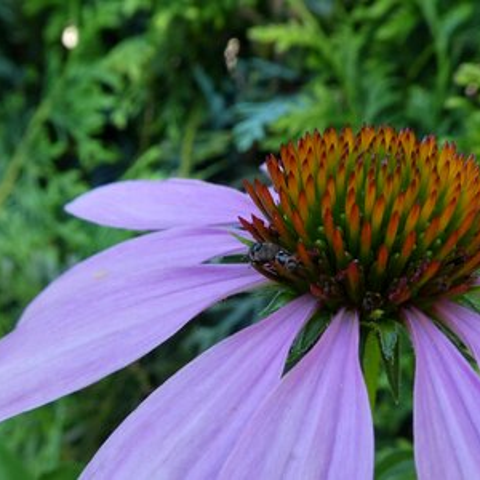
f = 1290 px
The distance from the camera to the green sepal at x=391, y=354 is 14.1 cm.
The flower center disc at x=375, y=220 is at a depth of 15.5 cm.
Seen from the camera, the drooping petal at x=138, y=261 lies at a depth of 16.1 cm.
